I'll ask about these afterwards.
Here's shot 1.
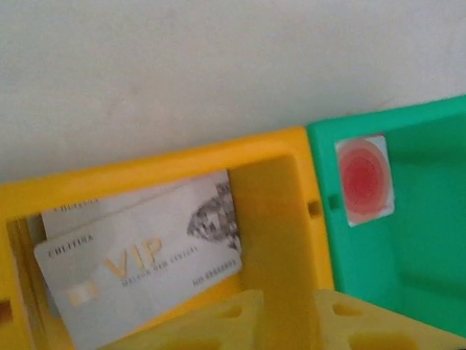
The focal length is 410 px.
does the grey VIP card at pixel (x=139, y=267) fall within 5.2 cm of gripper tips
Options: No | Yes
No
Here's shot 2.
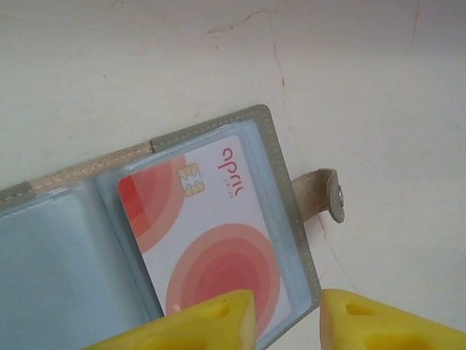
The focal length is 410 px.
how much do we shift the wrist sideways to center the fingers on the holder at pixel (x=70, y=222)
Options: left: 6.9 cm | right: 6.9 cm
left: 6.9 cm
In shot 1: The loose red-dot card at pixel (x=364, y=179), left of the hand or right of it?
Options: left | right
right
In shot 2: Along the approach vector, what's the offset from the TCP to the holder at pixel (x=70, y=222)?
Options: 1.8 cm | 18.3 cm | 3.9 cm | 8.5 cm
3.9 cm
